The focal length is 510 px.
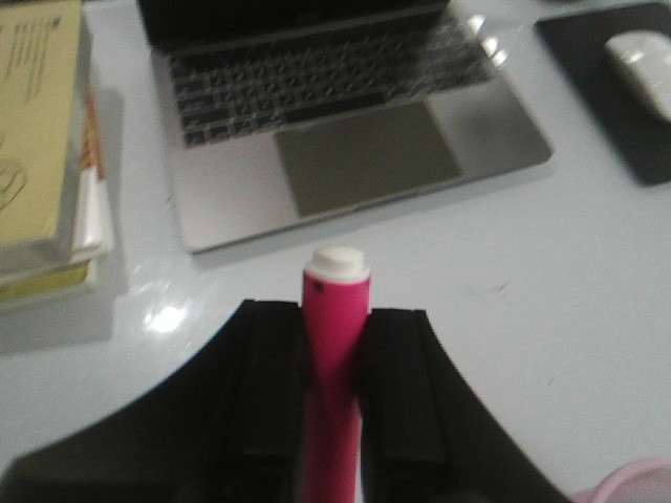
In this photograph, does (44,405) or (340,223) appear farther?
(340,223)

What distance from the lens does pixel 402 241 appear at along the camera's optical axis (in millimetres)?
391

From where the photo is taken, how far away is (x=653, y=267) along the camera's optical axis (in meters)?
0.391

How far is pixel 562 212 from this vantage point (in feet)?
1.358

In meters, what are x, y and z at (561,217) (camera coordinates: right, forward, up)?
(0.179, 0.411, 0.008)

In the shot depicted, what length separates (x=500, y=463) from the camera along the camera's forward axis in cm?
7.2

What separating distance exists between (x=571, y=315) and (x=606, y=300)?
3.1cm

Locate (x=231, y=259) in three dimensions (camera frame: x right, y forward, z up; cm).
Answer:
(-7.7, 37.6, -2.3)

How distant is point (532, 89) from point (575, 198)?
0.125m

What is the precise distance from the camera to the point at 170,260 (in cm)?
37.3

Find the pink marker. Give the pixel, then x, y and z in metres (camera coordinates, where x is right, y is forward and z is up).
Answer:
(333, 357), at (-0.001, 0.109, -0.027)

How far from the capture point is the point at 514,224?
0.405 m

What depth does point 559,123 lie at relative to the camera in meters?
0.465

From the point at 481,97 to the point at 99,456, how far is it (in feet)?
1.489

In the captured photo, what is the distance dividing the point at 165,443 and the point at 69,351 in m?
0.309

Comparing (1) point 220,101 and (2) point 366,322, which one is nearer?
(2) point 366,322

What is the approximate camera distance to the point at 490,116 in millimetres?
453

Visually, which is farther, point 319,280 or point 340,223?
point 340,223
